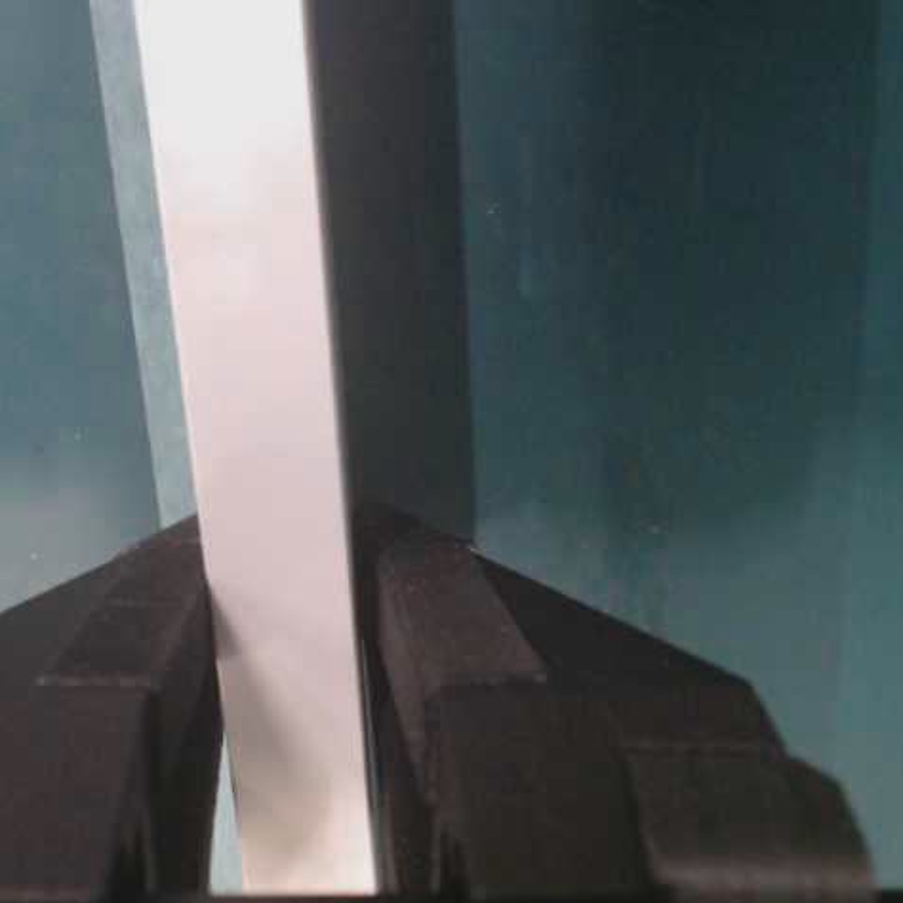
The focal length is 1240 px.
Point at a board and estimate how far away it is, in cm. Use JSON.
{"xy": [275, 572], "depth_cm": 12.3}
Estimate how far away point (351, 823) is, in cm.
13.3
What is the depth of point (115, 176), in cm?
15.6
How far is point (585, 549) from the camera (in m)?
0.169
